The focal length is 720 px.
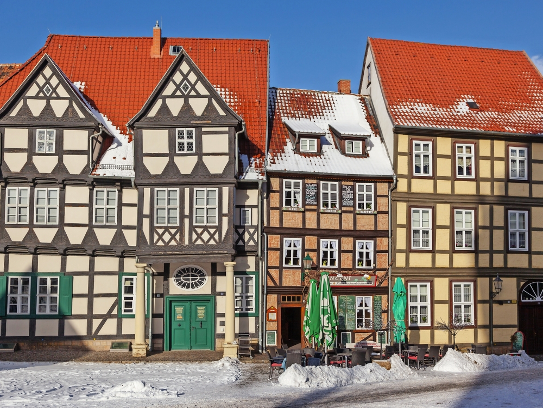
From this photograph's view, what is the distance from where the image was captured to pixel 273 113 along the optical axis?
29.7m

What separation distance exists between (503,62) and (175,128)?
16.2 m

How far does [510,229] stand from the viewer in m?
28.4

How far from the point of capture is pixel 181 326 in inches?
1045

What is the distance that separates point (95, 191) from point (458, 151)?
46.4 feet

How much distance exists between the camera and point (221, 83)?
98.2 ft

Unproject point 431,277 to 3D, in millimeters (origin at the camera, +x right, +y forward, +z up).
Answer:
(6227, 27665, -2856)

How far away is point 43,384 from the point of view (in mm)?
19151

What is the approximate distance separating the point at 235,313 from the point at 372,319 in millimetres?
5265

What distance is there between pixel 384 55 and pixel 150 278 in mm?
14367

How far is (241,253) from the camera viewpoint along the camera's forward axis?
2668 cm

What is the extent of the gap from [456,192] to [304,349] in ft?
31.5

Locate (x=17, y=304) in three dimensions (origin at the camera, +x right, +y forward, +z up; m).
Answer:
(-9.13, 25.83, -3.61)

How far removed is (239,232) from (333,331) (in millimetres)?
5501

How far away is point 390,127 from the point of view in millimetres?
28440

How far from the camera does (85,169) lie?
2604 centimetres

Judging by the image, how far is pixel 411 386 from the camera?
1969 centimetres

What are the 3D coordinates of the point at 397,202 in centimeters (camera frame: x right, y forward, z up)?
(491, 2775, 5)
